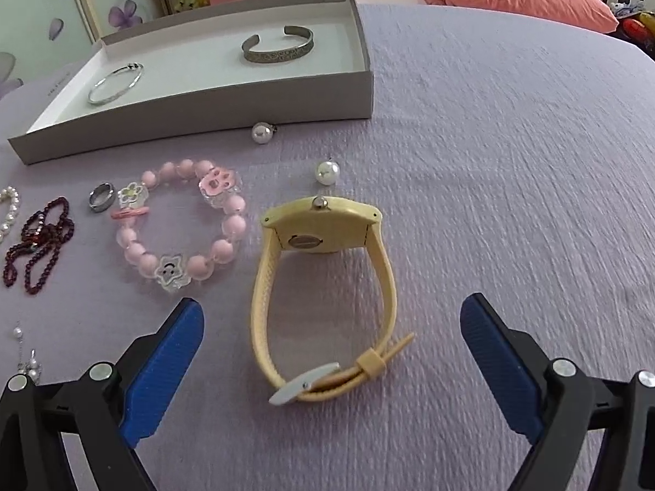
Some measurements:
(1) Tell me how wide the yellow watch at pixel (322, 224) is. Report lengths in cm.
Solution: 5 cm.
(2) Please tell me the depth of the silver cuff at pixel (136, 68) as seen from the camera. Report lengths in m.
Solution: 0.30 m.
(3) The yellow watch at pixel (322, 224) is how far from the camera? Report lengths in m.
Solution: 0.12 m.
